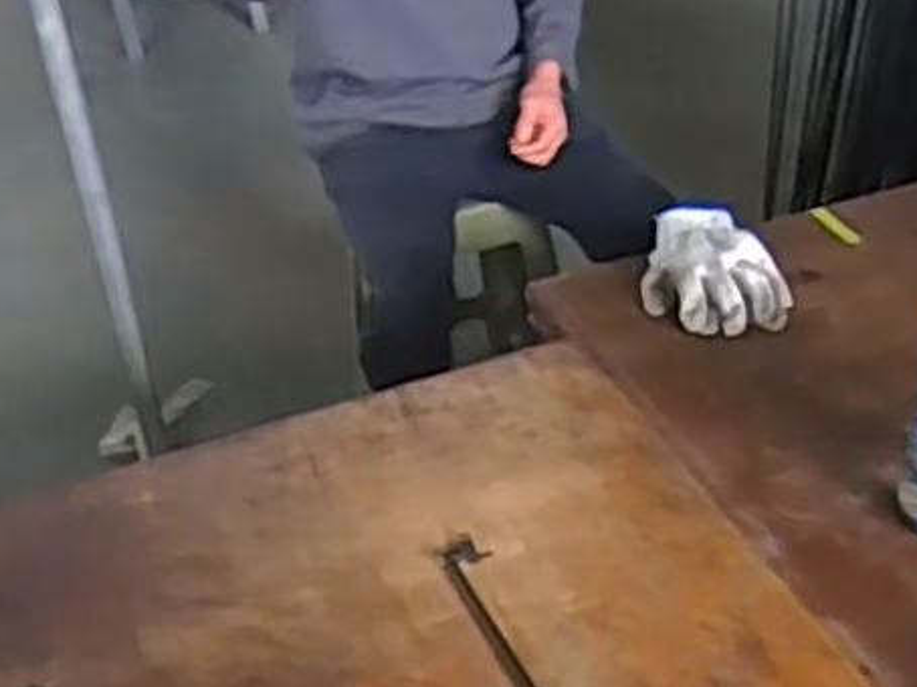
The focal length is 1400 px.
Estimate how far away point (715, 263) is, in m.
1.39
